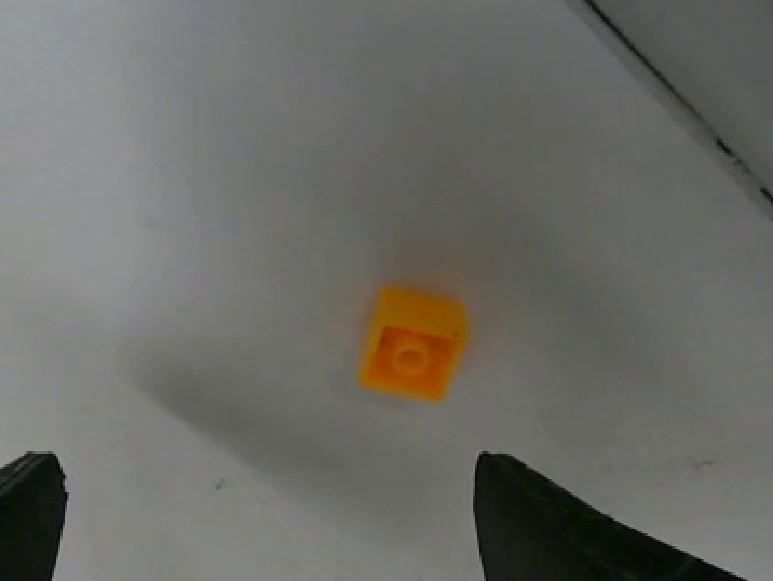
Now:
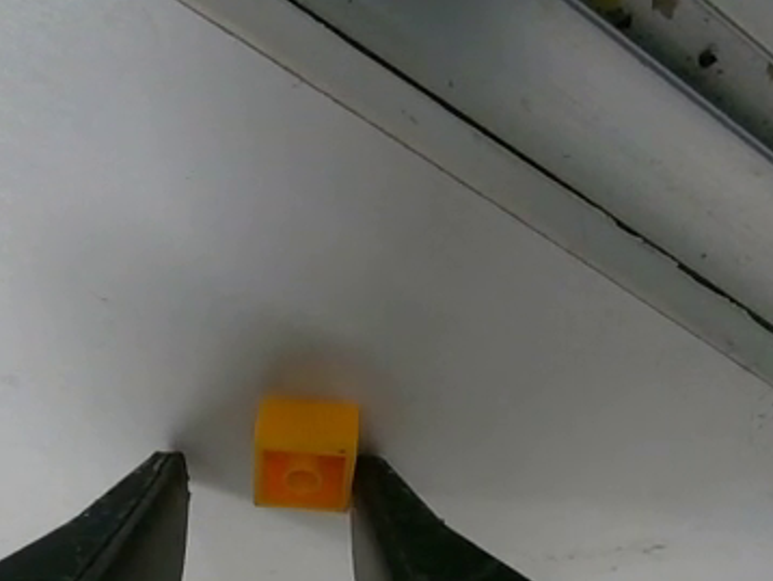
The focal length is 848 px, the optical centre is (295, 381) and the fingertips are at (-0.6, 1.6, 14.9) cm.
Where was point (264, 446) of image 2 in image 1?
[384, 322]
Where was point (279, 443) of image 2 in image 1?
[397, 321]
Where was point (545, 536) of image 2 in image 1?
[603, 446]
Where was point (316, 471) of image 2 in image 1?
[425, 353]
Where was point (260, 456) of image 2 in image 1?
[376, 333]
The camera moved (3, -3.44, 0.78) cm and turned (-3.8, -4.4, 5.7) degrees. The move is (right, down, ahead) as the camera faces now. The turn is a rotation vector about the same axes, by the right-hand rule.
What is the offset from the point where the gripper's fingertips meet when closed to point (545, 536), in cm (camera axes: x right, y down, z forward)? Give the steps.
Match in image 1: (603, 446)
Lens distortion: small
Corrected for the turn = (603, 446) rotated by (3.8, 4.4, -5.7) degrees = (681, 356)
Shift in y = 356 - 536 = -180 px
Pixels from centre = 356 - 381 = -25 px
Depth = (focal length * move down - pixels from centre * move ahead) / shift = (848 * (-3.44) - (-25) * 0.78) / (-180) = (-2917.12 - (-19.5)) / (-180) = -2897.62 / (-180) = 16.1 cm
Right of the camera = (x - centre x) * depth / focal length = (545 - 295) * 16.1 / 848 = 4.7 cm
Down from the camera = (y - centre y) * depth / focal length = (536 - 381) * 16.1 / 848 = 2.9 cm
From the fingertips = (right, down, depth) - fingertips = (4.7, 2.9, 16.1) - (-0.6, 1.6, 14.9) = (5.3, 1.3, 1.2) cm
Would the fingertips close on that exact spot? no
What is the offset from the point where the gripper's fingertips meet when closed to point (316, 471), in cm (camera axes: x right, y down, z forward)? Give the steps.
Match in image 1: (425, 353)
Lens distortion: small
Corrected for the turn = (425, 353) rotated by (3.8, 4.4, -5.7) degrees = (487, 279)
Shift in y = 279 - 471 = -192 px
Pixels from centre = 279 - 381 = -102 px
Depth = (focal length * move down - pixels from centre * move ahead) / shift = (848 * (-3.44) - (-102) * 0.78) / (-192) = (-2917.12 - (-79.56)) / (-192) = -2837.56 / (-192) = 14.8 cm
Right of the camera = (x - centre x) * depth / focal length = (316 - 295) * 14.8 / 848 = 0.4 cm
Down from the camera = (y - centre y) * depth / focal length = (471 - 381) * 14.8 / 848 = 1.6 cm
From the fingertips = (right, down, depth) - fingertips = (0.4, 1.6, 14.8) - (-0.6, 1.6, 14.9) = (1.0, 0.0, -0.1) cm
Would the fingertips close on that exact spot? yes
